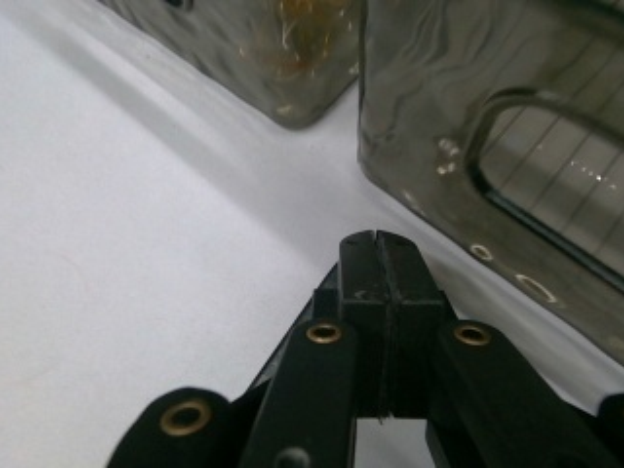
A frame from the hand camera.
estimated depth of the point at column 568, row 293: 9.5 cm
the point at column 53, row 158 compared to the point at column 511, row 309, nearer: the point at column 511, row 309
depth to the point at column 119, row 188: 14.0 cm
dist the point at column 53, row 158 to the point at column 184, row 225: 5.7 cm
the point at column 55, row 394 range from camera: 11.6 cm
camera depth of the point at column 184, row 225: 13.2 cm
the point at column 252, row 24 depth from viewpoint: 10.8 cm
